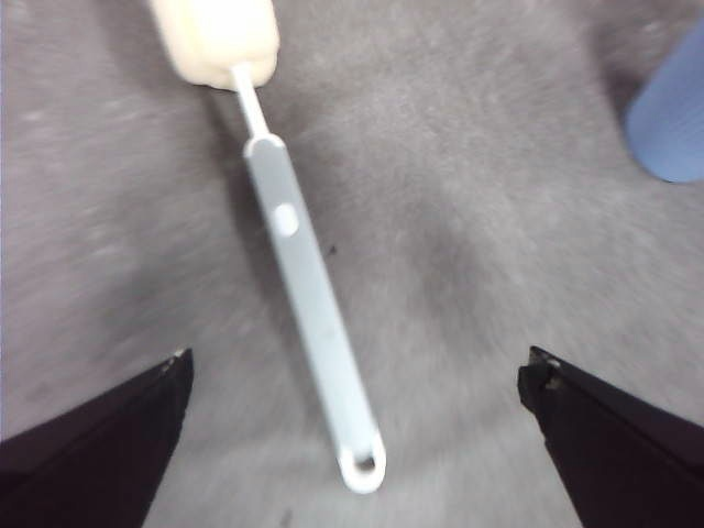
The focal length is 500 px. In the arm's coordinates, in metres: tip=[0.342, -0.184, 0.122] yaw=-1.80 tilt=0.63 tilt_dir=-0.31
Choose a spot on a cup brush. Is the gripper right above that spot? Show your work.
Cup brush: pixel (314, 309)
Going straight down, the gripper lands at: (348, 381)
Offset right in the picture: about -0.016 m
Offset up in the picture: about 0.032 m
Picture right, in the arm's axes = (cos(yaw), sin(yaw)) = (cos(-1.80), sin(-1.80)) = (-0.227, -0.974)
Picture up, in the arm's axes = (-sin(yaw), cos(yaw)) = (0.974, -0.227)
Move = offset right * picture right + offset up * picture up = -0.016 * (-0.227, -0.974) + 0.032 * (0.974, -0.227) = (0.035, 0.008) m
Target = tip + move = (0.342, -0.184) + (0.035, 0.008) = (0.377, -0.176) m
Distance to move = sqrt(0.035^2 + 0.008^2) = 0.036 m
Lined up (within 0.02 m)? 0.036 >= 0.02, so no
